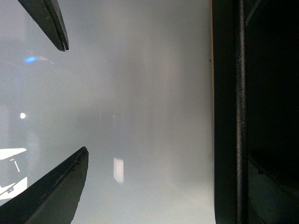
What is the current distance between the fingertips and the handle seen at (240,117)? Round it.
about 2 in
